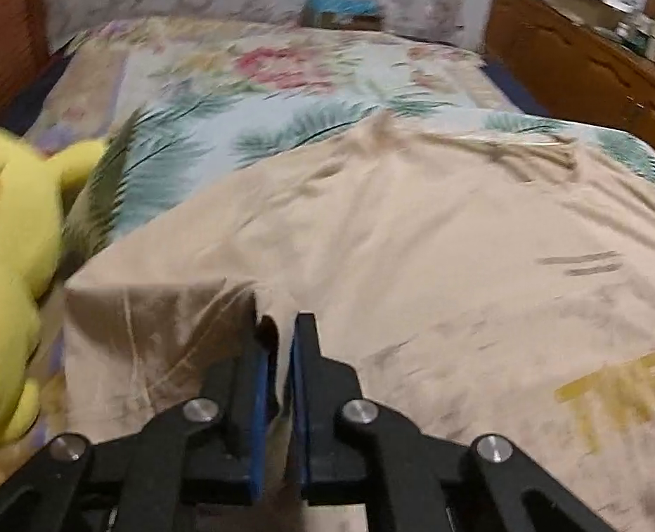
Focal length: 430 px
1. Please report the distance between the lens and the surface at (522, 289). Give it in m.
Its depth is about 0.263 m.
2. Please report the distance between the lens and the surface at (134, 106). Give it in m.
Its depth is about 0.809 m.
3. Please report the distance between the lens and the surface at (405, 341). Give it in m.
Its depth is about 0.223 m.
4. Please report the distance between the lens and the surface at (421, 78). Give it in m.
Its depth is about 1.198 m.
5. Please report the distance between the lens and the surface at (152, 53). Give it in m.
Its depth is about 1.038 m.
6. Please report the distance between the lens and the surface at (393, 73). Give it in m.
Its depth is about 1.186 m.
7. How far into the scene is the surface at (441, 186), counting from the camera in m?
That's 0.319 m.
